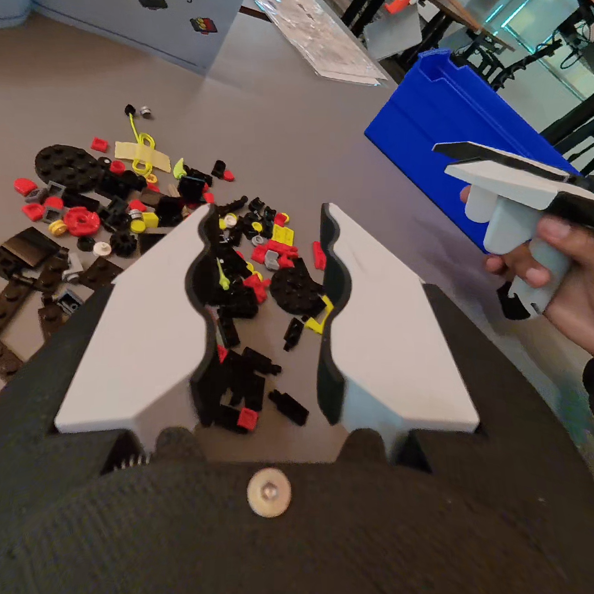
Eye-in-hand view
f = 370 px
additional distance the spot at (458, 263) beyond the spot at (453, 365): 0.323 m
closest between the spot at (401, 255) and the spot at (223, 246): the spot at (223, 246)
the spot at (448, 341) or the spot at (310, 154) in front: the spot at (448, 341)
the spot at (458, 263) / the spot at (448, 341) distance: 0.352 m
